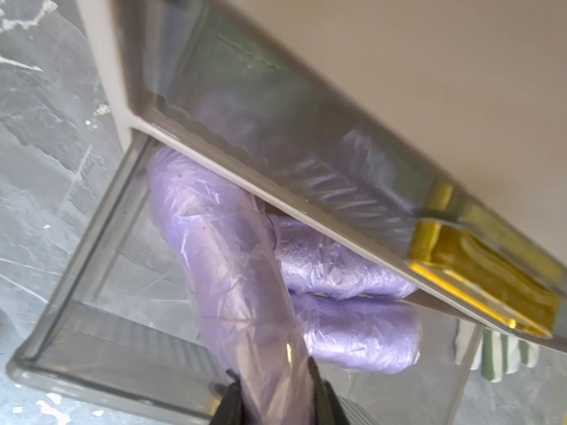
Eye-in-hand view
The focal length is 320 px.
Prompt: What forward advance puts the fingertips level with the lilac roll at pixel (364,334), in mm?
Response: 65 millimetres.

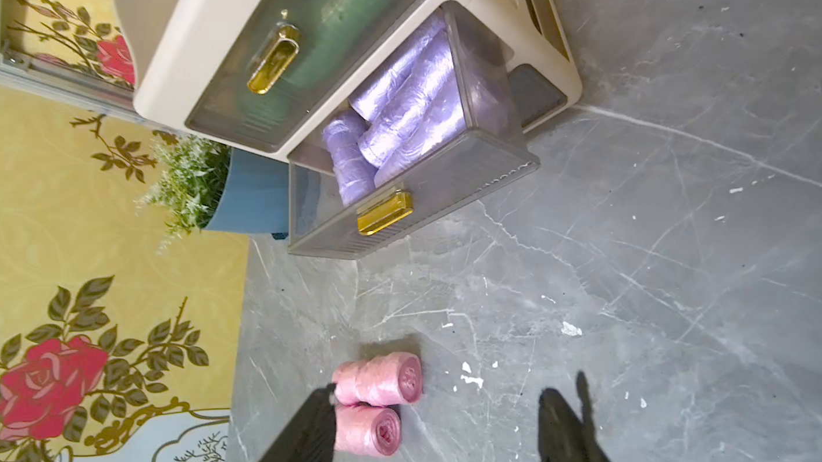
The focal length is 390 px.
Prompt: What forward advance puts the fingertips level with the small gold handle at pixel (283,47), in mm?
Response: 177 millimetres.

